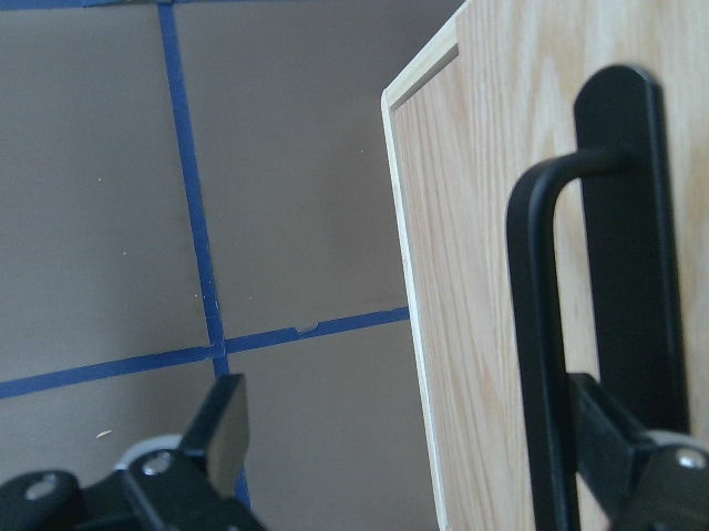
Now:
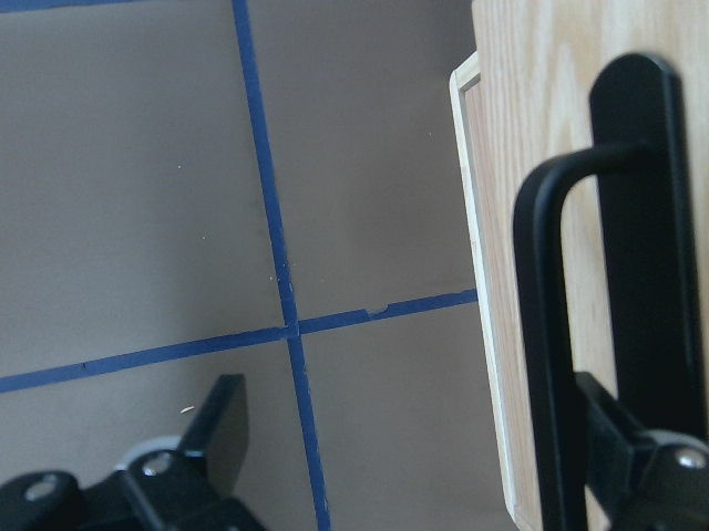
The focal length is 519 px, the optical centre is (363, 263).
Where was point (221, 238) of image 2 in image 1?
[143, 254]
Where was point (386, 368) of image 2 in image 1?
[316, 388]
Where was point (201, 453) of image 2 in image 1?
on the gripper
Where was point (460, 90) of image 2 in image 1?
[390, 108]
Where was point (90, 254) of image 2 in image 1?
[0, 270]
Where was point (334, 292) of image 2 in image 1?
[262, 310]
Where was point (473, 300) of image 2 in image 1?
[404, 317]
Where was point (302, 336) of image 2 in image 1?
[229, 356]
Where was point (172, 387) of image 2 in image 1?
[88, 410]
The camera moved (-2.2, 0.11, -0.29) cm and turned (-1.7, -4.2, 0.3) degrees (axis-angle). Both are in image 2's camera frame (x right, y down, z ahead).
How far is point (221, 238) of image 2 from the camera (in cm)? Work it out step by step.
Match in image 1: (143, 254)
Lens distortion: small
Corrected for the turn = (143, 254) rotated by (1.7, 4.2, -0.3) degrees = (186, 240)
Parallax in x = 186 - 221 = -35 px
Pixels from centre = 186 - 363 = -177 px
Depth = (focal length × move right - pixels from centre × move ahead) / parallax = (519 × (-2.2) - (-177) × (-0.29)) / (-35) = (-1141.8 - 51.33) / (-35) = -1193.13 / (-35) = 34.1 cm
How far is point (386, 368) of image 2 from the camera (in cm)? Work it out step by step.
Match in image 1: (316, 388)
Lens distortion: small
Corrected for the turn = (316, 388) rotated by (1.7, 4.2, -0.3) degrees = (355, 372)
Parallax in x = 355 - 386 = -31 px
Pixels from centre = 355 - 363 = -8 px
Depth = (focal length × move right - pixels from centre × move ahead) / parallax = (519 × (-2.2) - (-8) × (-0.29)) / (-31) = (-1141.8 - 2.32) / (-31) = -1144.12 / (-31) = 36.9 cm
